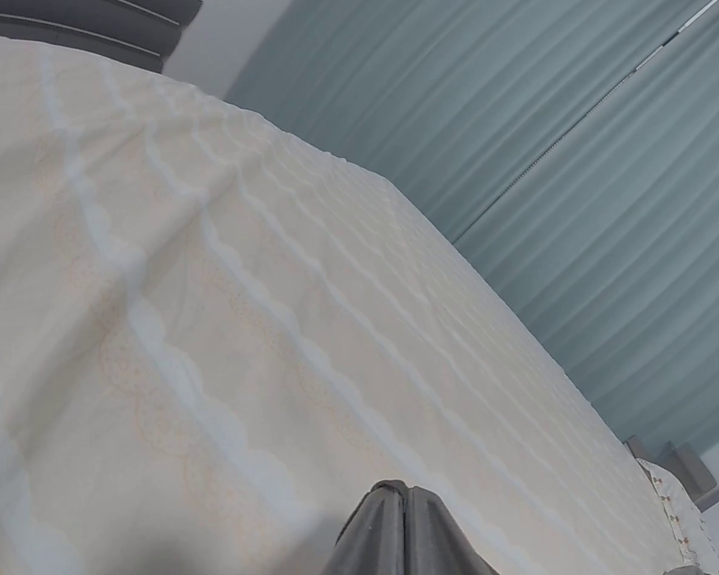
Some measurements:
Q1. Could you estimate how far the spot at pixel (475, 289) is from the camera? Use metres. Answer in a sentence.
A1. The spot at pixel (475, 289) has a depth from the camera of 0.77m.

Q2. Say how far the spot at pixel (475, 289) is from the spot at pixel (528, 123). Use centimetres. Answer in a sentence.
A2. The vector from the spot at pixel (475, 289) to the spot at pixel (528, 123) has a length of 91cm.

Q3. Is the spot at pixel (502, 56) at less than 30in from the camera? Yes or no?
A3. No

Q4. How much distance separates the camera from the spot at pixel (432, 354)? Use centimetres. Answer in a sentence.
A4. Measured from the camera, the spot at pixel (432, 354) is 30cm away.

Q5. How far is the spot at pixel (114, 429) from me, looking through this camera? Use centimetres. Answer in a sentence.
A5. The spot at pixel (114, 429) appears at a camera distance of 9cm.

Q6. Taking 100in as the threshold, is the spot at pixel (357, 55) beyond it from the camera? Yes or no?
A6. No

